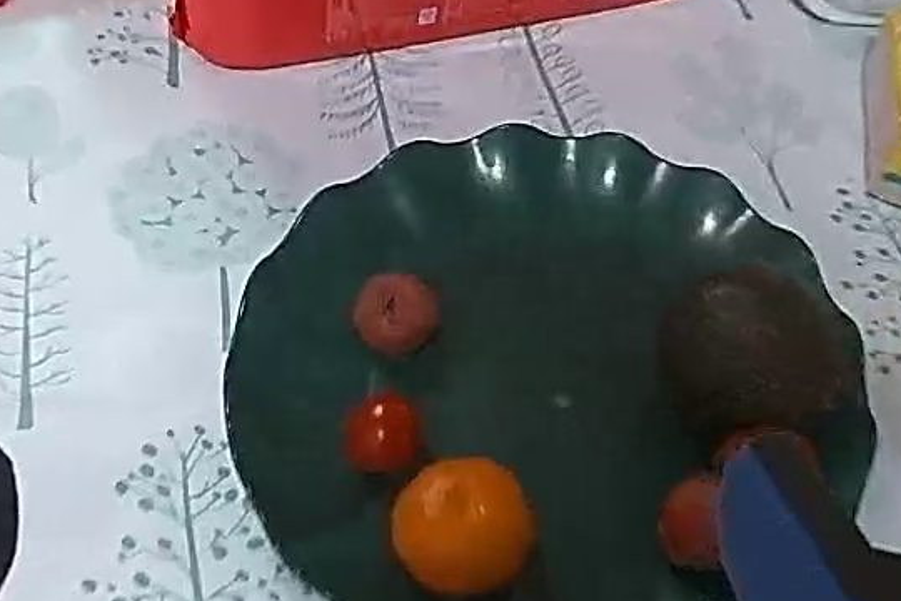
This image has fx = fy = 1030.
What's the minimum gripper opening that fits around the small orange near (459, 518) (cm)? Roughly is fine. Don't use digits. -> Five centimetres.
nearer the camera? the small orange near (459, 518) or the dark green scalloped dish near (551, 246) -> The small orange.
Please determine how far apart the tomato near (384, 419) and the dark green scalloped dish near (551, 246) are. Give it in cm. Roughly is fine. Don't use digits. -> Twelve centimetres.
